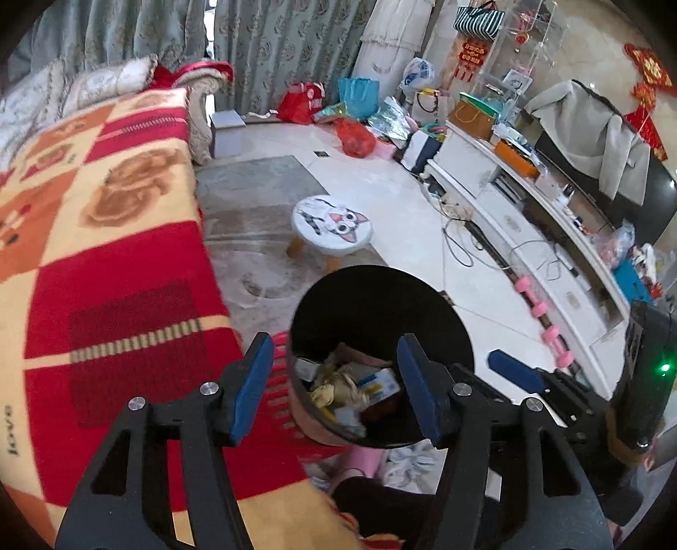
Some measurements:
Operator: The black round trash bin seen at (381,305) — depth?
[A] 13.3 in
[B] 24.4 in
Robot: A
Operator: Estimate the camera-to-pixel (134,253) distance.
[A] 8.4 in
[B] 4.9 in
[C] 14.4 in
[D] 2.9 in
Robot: A
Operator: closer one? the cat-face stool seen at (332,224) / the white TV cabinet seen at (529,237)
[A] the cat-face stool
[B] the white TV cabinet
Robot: A
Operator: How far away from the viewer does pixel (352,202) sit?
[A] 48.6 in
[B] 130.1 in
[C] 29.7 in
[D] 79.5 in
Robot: A
